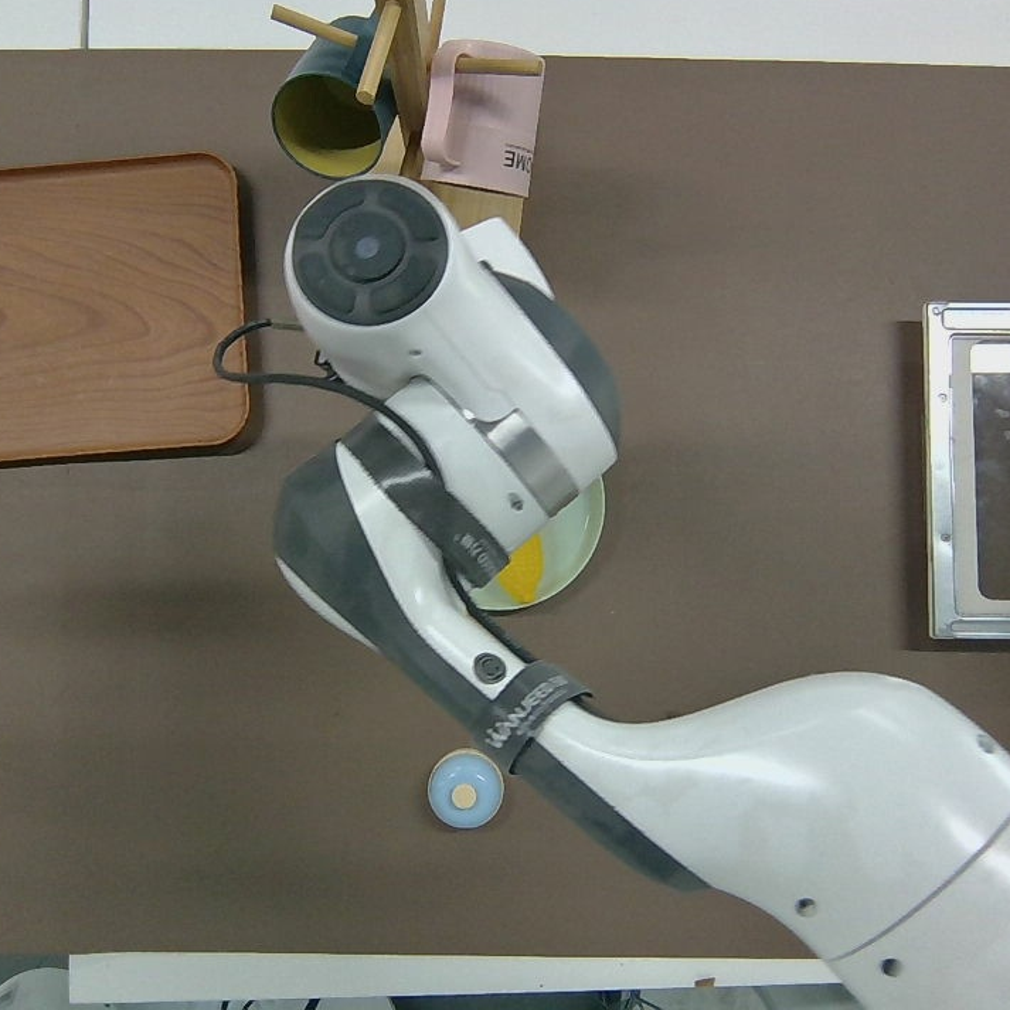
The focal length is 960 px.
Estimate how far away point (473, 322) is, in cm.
41.0
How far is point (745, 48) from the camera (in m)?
0.889
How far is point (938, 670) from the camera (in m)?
0.841
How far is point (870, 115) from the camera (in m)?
0.885
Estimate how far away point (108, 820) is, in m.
0.818
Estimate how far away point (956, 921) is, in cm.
32.8
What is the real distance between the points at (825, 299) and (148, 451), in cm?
62.1
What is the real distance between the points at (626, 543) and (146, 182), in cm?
54.1
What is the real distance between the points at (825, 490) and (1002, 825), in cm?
52.5
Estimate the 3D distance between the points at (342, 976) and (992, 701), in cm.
60.7
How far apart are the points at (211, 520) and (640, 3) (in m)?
0.614
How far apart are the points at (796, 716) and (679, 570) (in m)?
0.482
